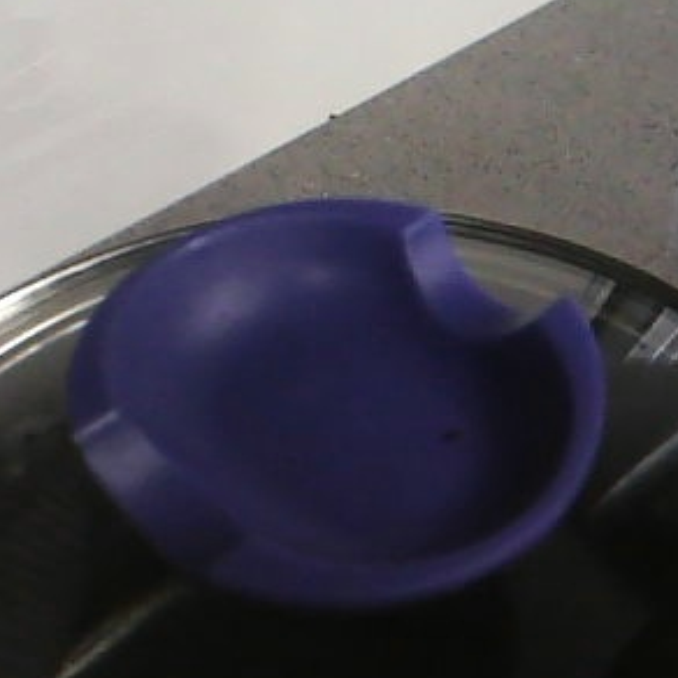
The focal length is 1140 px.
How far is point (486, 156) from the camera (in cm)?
49.7
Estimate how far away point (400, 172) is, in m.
0.48
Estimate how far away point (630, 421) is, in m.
0.20
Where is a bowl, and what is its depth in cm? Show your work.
Pixel: (333, 428)
Edges: (68, 404), (602, 404)
Apparent span = 602 − 68 = 534 px
True span ≈ 5.9 cm
Depth = focal length × true span ÷ apparent span = 1140 × 5.9 ÷ 534 = 12.6 cm
